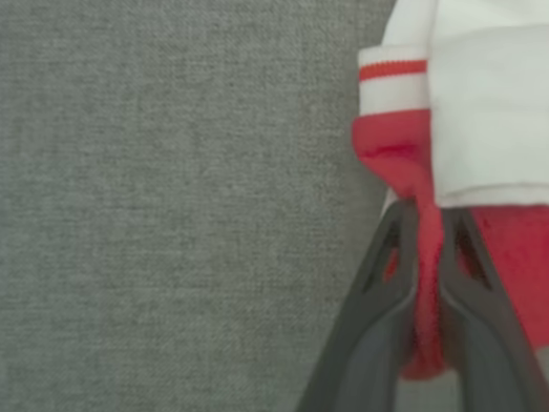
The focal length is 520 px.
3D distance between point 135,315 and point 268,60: 71 mm.
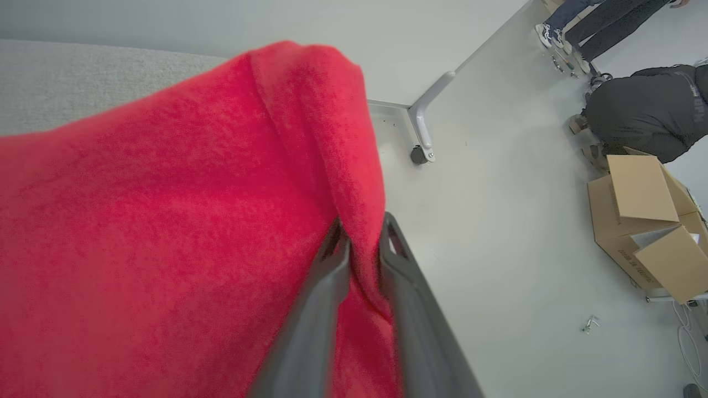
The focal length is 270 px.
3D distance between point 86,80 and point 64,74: 14 mm.
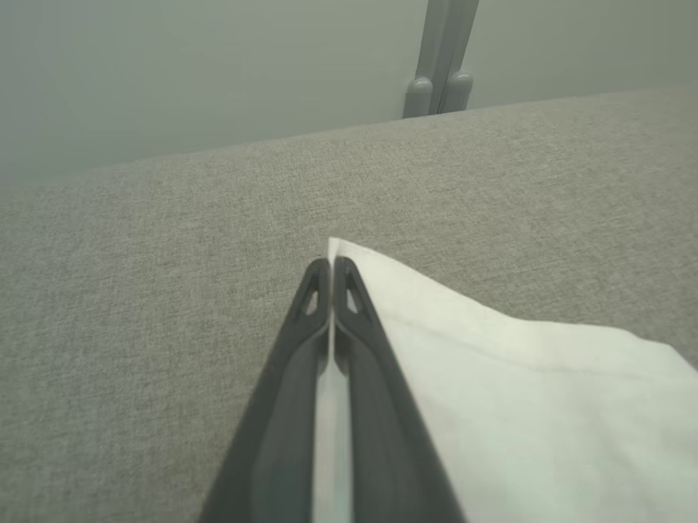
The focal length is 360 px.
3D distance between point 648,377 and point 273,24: 459 mm.
